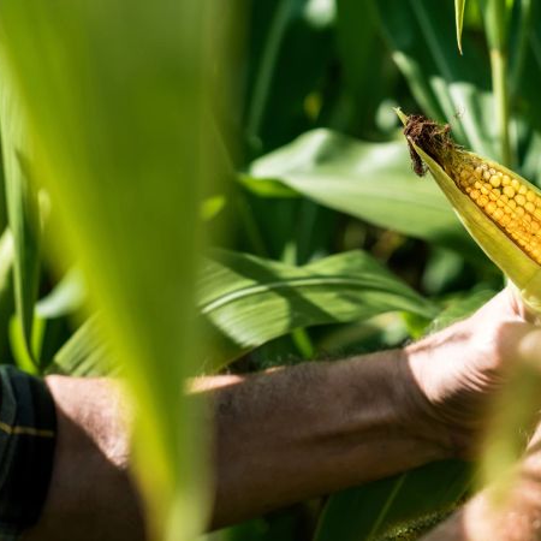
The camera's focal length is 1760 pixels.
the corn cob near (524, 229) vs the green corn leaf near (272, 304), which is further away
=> Looks like the green corn leaf.
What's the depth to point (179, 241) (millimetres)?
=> It's 570 millimetres away.
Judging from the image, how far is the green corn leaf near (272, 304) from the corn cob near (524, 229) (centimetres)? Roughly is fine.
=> It's about 31 centimetres.
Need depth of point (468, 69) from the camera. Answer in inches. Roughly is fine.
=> The depth is 57 inches.
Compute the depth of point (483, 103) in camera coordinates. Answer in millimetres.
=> Somewhere near 1436 millimetres.
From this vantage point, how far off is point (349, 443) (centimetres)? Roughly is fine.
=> Maybe 120 centimetres.
